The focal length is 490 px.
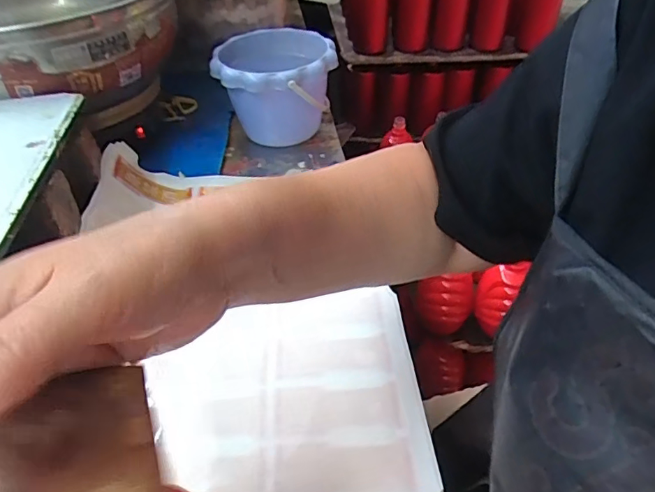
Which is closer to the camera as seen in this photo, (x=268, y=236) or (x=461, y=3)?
(x=268, y=236)

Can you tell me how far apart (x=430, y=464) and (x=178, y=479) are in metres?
0.17

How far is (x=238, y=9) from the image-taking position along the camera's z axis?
78.8 centimetres

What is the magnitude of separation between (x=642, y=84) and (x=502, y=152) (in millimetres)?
87

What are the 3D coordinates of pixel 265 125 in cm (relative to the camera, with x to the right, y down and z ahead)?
(-7.9, -15.2, 62.4)

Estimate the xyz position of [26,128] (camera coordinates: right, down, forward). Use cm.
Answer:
(-26.6, -10.4, 43.7)

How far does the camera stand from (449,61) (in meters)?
1.25

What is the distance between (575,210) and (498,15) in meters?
1.16

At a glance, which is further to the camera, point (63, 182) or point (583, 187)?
point (63, 182)

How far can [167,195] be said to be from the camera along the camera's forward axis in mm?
564

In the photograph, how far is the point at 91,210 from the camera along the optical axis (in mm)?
456

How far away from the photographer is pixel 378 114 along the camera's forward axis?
127.6 cm

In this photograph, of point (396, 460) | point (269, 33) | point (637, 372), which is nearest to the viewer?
point (637, 372)

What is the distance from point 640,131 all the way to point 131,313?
0.21 metres

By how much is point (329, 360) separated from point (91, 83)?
36.5 centimetres

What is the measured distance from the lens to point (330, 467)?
13.27 inches

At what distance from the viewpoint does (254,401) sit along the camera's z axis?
0.37 meters

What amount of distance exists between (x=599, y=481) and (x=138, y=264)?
19.6cm

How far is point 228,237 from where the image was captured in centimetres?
20.1

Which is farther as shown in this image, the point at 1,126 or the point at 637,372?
the point at 1,126

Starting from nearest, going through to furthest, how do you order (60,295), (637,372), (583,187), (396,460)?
(60,295)
(637,372)
(583,187)
(396,460)

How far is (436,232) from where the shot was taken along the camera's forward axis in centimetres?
32.2

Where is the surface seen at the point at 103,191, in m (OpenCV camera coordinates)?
(-0.220, -0.054, 0.486)
